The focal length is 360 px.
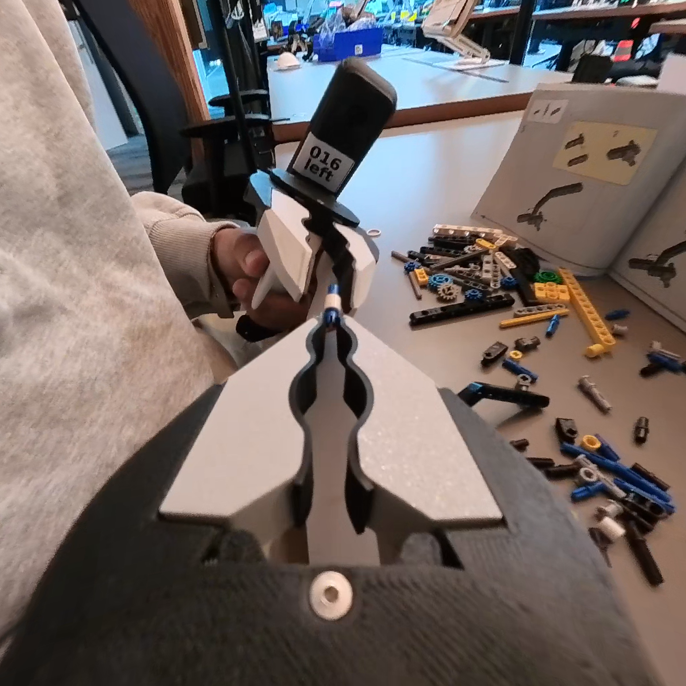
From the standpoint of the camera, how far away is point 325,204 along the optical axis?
0.247 m

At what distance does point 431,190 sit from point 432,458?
494 millimetres

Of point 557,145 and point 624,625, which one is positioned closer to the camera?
point 624,625

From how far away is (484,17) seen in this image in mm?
3402

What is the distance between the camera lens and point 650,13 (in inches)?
69.87

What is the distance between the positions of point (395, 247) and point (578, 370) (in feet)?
0.700

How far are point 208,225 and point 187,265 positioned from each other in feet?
0.121

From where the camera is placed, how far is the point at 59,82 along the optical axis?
198mm

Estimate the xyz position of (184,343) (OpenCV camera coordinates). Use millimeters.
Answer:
(-111, 1, 246)

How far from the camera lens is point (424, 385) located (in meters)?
0.098

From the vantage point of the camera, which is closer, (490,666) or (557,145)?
(490,666)

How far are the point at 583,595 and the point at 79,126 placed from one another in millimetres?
297

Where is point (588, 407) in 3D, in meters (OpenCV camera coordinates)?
(0.149, 0.040, 0.220)

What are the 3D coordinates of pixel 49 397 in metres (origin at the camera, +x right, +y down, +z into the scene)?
(-0.138, 0.026, 0.163)

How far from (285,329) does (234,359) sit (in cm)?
5.0

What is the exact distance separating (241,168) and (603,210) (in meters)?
0.987

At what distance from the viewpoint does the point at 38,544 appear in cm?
13.8

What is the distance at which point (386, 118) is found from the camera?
242 mm

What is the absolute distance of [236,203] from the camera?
1.092 metres

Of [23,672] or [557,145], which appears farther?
[557,145]

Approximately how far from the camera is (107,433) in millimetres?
176
